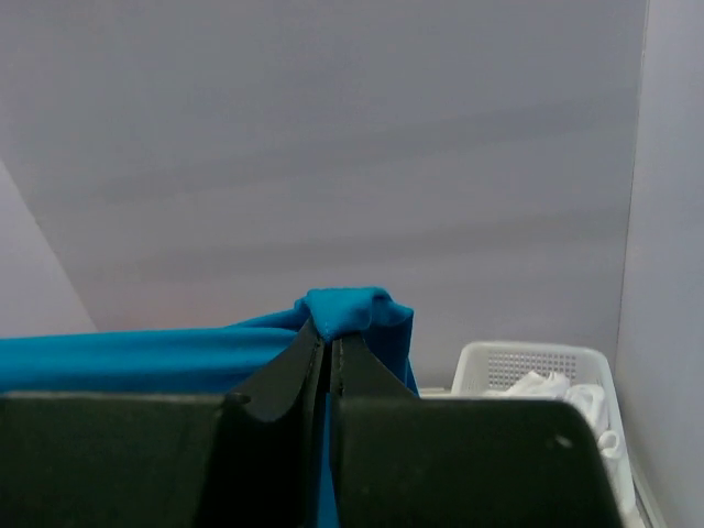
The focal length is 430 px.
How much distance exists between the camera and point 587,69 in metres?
0.634

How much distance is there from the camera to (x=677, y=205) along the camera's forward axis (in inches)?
21.88

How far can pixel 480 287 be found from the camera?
2.758 feet

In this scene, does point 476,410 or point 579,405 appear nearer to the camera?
point 476,410

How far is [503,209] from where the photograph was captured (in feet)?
2.490

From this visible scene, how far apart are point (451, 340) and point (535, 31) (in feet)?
1.897

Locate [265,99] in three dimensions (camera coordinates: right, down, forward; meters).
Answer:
(-0.151, -0.297, 0.746)

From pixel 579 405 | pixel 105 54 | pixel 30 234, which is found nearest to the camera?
pixel 579 405

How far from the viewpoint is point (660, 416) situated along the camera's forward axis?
65.6 cm

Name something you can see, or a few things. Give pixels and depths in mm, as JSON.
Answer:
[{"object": "blue t-shirt", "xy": [133, 356], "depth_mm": 152}, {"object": "basket", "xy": [528, 369], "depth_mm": 863}]

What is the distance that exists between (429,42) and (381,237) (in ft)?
1.116

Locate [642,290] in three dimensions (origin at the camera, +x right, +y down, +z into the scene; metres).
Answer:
(0.471, 0.033, 0.691)

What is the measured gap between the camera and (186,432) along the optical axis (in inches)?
1.26

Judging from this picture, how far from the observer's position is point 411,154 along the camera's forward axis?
745 mm

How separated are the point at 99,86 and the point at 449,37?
631mm

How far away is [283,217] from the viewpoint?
2.790ft

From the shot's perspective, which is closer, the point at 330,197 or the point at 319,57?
the point at 319,57

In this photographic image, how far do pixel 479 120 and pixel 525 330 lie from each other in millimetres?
427
